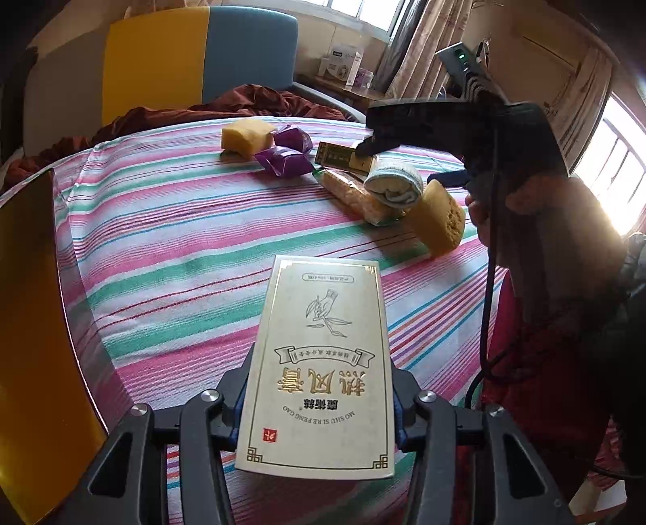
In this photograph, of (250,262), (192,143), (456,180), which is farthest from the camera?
(192,143)

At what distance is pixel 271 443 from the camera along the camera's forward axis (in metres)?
0.067

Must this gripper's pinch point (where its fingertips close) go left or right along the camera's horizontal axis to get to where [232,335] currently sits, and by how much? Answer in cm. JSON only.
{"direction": "left", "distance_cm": 4.9}

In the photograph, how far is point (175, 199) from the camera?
198mm

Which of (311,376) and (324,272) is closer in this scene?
(311,376)

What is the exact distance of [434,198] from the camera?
21.5 cm

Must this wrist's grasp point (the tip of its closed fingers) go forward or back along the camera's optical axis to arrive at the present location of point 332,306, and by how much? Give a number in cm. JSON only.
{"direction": "back", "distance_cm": 2.5}

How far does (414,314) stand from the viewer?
18.3 centimetres

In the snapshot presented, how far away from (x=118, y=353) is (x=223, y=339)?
0.068 m

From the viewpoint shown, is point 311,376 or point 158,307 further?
point 158,307

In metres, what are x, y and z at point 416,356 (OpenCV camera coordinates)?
(0.070, 0.053, 0.161)

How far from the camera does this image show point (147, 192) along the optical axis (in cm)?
19.5

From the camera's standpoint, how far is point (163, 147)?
0.837 feet

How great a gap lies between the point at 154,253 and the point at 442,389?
0.764ft

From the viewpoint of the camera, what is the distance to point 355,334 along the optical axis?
9.7cm

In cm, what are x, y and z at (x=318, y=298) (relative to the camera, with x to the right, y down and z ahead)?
(0.0, 0.7, 10.8)

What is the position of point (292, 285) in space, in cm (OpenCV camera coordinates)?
(-1.2, 0.2, 11.3)

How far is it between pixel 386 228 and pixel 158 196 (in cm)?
23.4

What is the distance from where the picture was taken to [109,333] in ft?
0.364

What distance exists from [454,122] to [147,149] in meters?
0.354

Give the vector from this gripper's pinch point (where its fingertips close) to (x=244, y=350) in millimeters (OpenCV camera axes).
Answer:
(-42, 4, 4)

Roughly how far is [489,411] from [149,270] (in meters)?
0.204

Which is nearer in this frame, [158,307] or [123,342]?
[123,342]

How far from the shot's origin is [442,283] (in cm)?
21.7

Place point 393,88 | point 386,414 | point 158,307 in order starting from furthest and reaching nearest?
point 393,88, point 158,307, point 386,414

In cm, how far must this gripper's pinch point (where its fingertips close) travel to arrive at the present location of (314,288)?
3.7

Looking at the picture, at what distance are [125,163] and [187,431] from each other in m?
0.324
